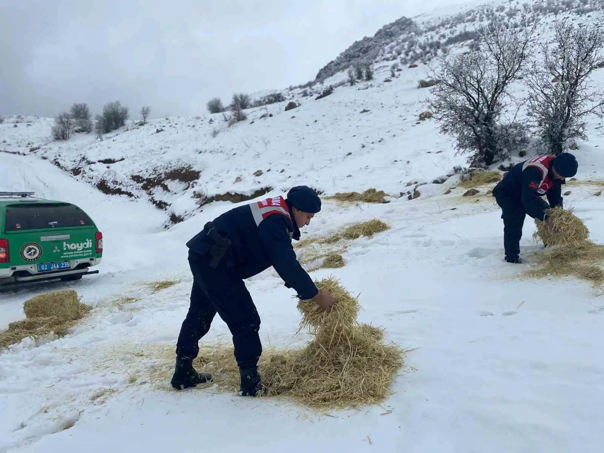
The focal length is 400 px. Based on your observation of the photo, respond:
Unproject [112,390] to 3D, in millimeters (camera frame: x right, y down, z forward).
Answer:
(-1695, 1469, 3555)

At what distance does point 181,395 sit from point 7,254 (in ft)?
19.1

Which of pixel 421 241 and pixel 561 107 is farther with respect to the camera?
pixel 561 107

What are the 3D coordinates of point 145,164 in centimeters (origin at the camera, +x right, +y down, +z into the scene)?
(-1065, -421, 2709)

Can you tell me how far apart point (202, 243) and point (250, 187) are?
15.2 meters

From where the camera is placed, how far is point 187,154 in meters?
27.1

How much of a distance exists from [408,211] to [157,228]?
12.7m

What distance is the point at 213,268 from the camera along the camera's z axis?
3.12 meters

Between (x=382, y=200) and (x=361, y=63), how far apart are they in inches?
1092

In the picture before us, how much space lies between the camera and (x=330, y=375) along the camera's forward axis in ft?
10.5

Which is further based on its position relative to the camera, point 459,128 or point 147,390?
point 459,128

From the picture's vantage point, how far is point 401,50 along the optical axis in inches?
1624

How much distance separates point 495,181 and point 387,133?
10.8m

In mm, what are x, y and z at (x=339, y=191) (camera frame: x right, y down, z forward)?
(1401, -1275, 14656)

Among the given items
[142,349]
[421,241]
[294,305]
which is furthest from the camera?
[421,241]

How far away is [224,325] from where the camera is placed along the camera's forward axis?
5.21m

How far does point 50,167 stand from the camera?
30.7 meters

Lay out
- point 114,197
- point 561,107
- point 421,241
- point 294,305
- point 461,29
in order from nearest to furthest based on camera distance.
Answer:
1. point 294,305
2. point 421,241
3. point 561,107
4. point 114,197
5. point 461,29

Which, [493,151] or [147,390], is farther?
[493,151]

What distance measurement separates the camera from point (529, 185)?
5.13m

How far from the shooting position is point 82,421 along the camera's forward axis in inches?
120

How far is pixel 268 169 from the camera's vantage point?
2134 cm

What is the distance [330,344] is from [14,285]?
284 inches
